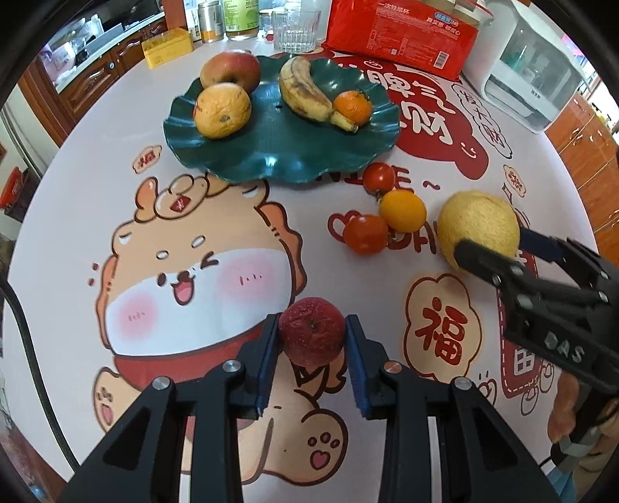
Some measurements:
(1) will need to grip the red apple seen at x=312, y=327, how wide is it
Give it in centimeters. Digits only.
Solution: 3.1
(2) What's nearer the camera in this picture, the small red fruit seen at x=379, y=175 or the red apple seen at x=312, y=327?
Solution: red apple
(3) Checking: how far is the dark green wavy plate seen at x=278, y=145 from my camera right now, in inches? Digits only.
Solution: 7.6
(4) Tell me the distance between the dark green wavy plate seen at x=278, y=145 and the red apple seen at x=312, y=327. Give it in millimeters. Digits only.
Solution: 162
